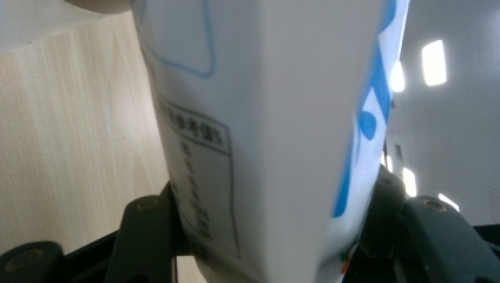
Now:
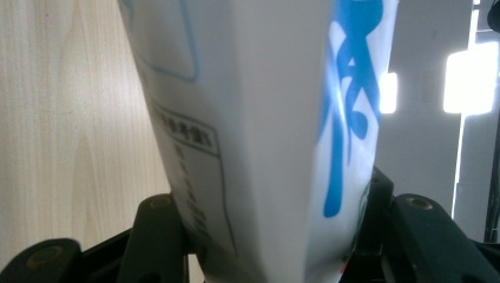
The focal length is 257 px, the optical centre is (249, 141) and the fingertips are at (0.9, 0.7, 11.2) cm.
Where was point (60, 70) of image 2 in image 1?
[110, 102]
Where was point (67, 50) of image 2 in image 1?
[113, 83]
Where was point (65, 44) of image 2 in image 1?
[111, 78]
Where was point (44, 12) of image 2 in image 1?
[91, 54]
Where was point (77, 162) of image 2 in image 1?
[135, 181]
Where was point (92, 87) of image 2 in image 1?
[138, 112]
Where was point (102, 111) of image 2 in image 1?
[149, 132]
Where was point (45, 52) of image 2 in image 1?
[97, 89]
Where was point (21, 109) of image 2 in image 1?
[85, 141]
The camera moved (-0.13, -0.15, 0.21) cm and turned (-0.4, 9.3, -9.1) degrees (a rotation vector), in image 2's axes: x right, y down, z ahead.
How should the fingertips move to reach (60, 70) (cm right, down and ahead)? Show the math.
In image 1: (110, 102)
Lens distortion: small
Without the rotation = (110, 102) rotated by (0.4, -9.3, 9.1) degrees = (60, 68)
Disparity in y = 68 - 70 = -2 px, too small to triangulate
Depth by eye ≈ 15.1 cm
Right of the camera = (x - centre x) × depth / focal length = (60 - 249) × 15.1 / 257 = -11.1 cm
Down from the camera = (y - centre y) × depth / focal length = (70 - 141) × 15.1 / 257 = -4.2 cm
From the fingertips = (right, down, depth) - fingertips = (-11.1, -4.2, 15.1) - (0.9, 0.7, 11.2) = (-12.0, -4.9, 3.9) cm
Between the fingers? no
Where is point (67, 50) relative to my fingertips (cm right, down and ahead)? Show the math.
In image 1: (113, 83)
Lens distortion: small
Without the rotation = (113, 83) rotated by (0.4, -9.3, 9.1) degrees = (67, 48)
Disparity in y = 48 - 50 = -2 px, too small to triangulate
Depth by eye ≈ 15.6 cm
Right of the camera = (x - centre x) × depth / focal length = (67 - 249) × 15.6 / 257 = -11.0 cm
Down from the camera = (y - centre y) × depth / focal length = (50 - 141) × 15.6 / 257 = -5.5 cm
From the fingertips = (right, down, depth) - fingertips = (-11.0, -5.5, 15.6) - (0.9, 0.7, 11.2) = (-11.9, -6.2, 4.4) cm
Between the fingers? no
